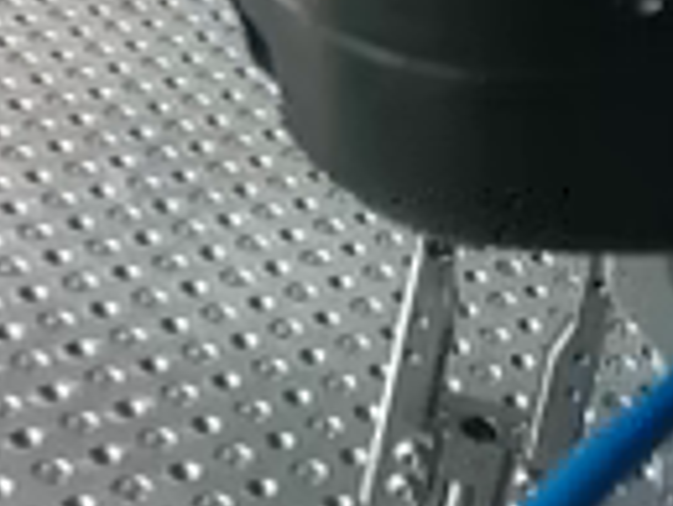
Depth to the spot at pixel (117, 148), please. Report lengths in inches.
Depth: 21.6 inches.

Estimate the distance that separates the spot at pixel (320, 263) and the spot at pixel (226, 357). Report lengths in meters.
About 0.060 meters, straight-line.

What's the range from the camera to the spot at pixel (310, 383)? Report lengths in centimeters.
Roughly 45.4 centimeters from the viewpoint.

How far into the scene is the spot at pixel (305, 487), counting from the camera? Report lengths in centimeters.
41.7 centimeters.

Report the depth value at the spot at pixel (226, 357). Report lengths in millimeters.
I'd say 460 millimeters.

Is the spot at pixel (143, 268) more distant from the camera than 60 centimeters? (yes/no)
no

